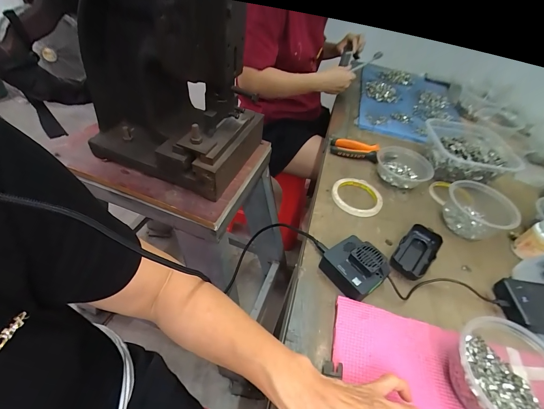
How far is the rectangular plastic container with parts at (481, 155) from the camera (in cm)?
63.5
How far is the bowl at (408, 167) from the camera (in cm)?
59.8
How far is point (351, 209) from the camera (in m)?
0.525
